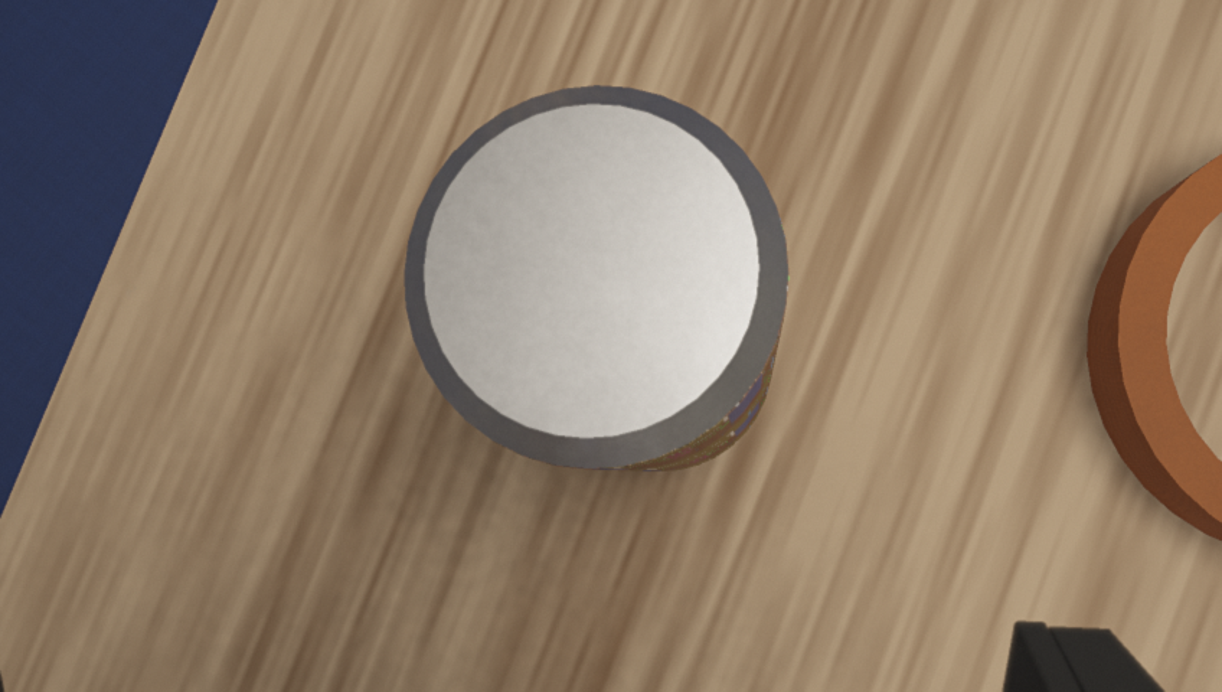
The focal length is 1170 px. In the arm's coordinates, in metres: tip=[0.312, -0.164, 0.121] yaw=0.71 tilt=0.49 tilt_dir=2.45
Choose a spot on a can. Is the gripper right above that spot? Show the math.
Can: pixel (600, 281)
Spot straight below the gripper: (674, 533)
Error right in the picture ≈ -0.002 m
Error up in the picture ≈ 0.040 m
Picture right, in the arm's axes = (cos(yaw), sin(yaw)) = (cos(0.71), sin(0.71)) = (0.758, 0.652)
Picture up, in the arm's axes = (-sin(yaw), cos(yaw)) = (-0.652, 0.758)
Move = error right × picture right + error up × picture up = -0.002 × (0.758, 0.652) + 0.040 × (-0.652, 0.758) = (-0.028, 0.029) m
Goal = tip + move = (0.312, -0.164) + (-0.028, 0.029) = (0.284, -0.135) m
Length of the move = √((-0.028)² + 0.029²) = 0.040 m
Lined up (within 0.02 m)? 0.040 ≥ 0.02, so no
